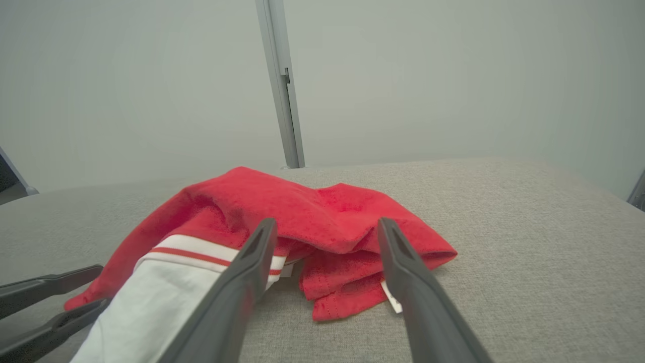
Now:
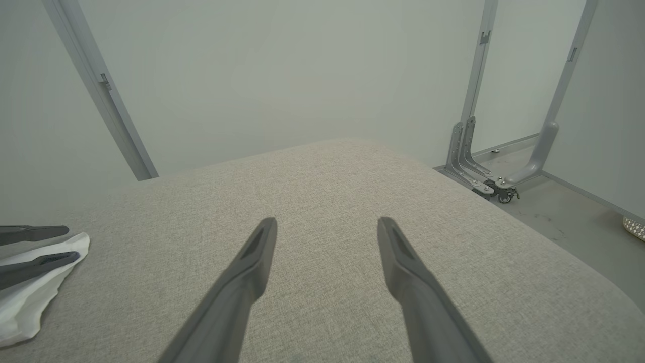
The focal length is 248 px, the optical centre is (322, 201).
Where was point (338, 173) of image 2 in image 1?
[540, 202]
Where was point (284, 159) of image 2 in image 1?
[459, 172]
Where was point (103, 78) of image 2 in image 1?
[285, 72]
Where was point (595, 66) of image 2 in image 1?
out of view
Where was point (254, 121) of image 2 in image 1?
[405, 125]
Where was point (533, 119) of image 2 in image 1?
out of view
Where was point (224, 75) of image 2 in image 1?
[389, 77]
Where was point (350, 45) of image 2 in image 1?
[540, 52]
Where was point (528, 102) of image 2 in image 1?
out of view
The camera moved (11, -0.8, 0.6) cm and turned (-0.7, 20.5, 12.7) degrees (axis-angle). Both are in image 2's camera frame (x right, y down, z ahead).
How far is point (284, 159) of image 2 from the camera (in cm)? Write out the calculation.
In image 1: (459, 172)
Lens distortion: small
Without the rotation = (459, 172) rotated by (0.7, -20.5, -12.7) degrees = (351, 155)
Disparity in x = 351 − 284 = 67 px
Pixels from centre = 351 − 322 = 29 px
Depth = (focal length × move right − pixels from centre × move ahead) / disparity = (248 × 11 − 29 × 0.6) / 67 = (2728 − 17.4) / 67 = 2710.6 / 67 = 40.5 cm
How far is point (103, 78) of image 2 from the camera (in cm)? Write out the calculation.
In image 1: (285, 72)
Lens distortion: too large to triangulate
Depth ≈ 51.7 cm
